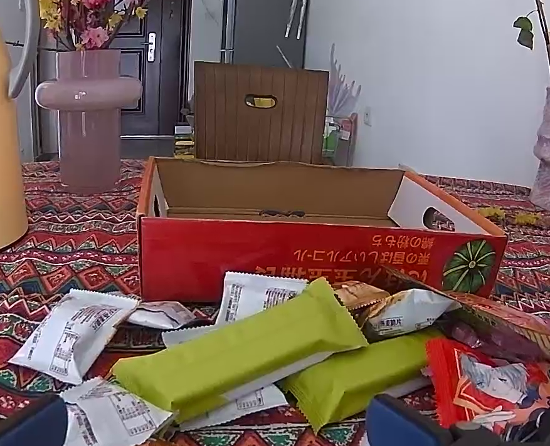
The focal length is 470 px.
**Pixel (449,12) nearer to the lens than pixel (473,443)?**
No.

**Pixel (383,91) nearer to the lens than pixel (399,427)?**
No.

**Pixel (81,417) nearer to the lens than pixel (285,148)?**
Yes.

